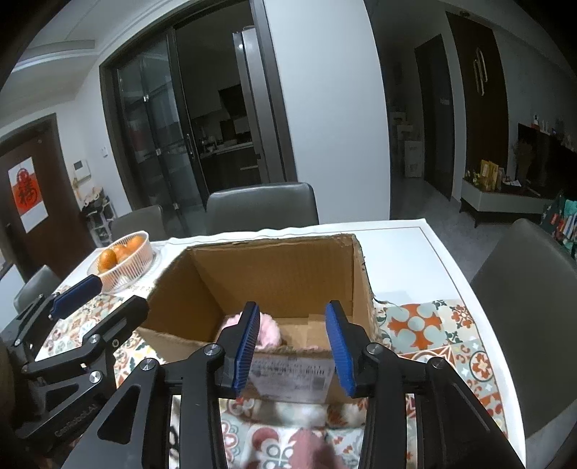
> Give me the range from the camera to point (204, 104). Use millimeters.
2912mm
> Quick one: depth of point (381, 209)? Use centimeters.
138.2cm
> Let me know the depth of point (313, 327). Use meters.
0.314m
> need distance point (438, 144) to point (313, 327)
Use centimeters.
313.2cm
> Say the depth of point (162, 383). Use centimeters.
6.2cm
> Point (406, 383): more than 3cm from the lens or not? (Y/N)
Y
